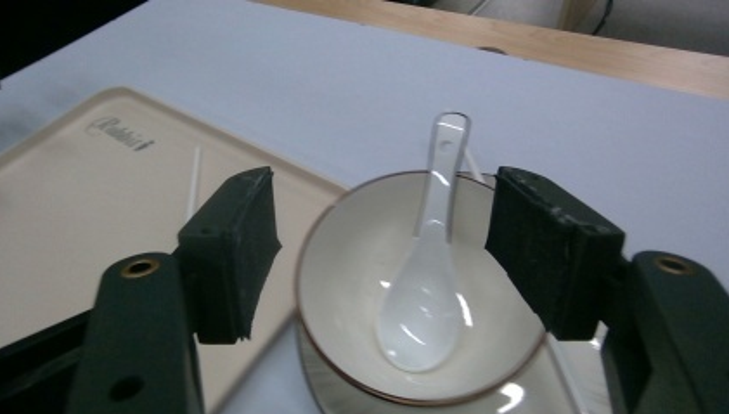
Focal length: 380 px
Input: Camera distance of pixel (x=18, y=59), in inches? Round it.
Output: 24 inches
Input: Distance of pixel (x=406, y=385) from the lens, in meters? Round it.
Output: 0.17 meters
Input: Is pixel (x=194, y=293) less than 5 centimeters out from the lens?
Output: nope
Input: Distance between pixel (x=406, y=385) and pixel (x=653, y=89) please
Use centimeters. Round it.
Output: 33 centimeters
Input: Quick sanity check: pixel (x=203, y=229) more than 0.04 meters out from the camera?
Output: yep
